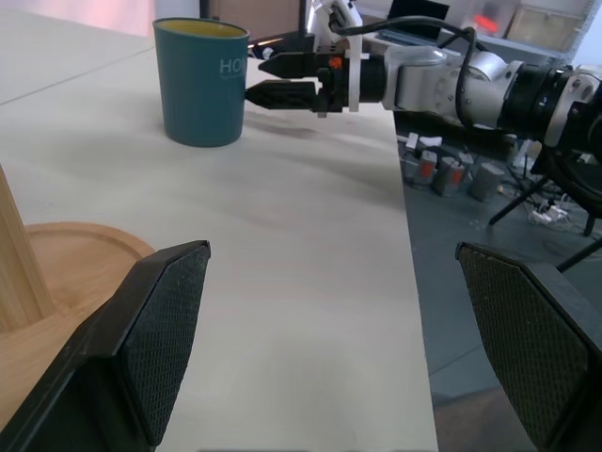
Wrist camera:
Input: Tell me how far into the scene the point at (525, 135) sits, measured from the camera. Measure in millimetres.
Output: roughly 320 mm
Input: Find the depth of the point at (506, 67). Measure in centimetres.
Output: roughly 32.0 cm
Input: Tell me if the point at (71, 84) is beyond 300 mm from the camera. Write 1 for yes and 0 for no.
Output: 1
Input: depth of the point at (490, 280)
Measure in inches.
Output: roughly 3.4 in
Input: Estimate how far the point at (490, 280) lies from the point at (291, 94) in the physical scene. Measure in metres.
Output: roughly 0.319 m
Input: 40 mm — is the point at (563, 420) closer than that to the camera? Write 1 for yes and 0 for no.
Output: 0
